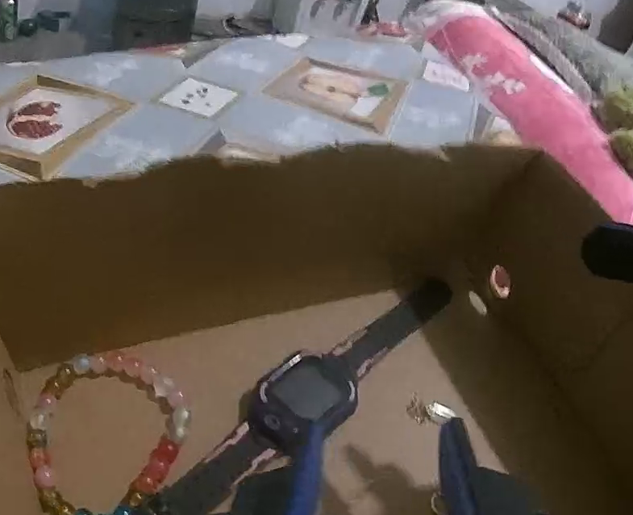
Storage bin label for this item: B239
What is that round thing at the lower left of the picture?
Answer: It's a bracelet made of colorful beads.
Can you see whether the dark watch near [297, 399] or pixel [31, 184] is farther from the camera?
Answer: The dark watch near [297, 399].
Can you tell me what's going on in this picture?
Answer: A gripper reaches into an open cardboard box holding a dark watch, a beaded bracelet and a few small trinkets, with a patterned cloth behind it.
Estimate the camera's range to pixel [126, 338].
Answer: ~23.5 cm.
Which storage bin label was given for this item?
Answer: The storage bin label is B239.
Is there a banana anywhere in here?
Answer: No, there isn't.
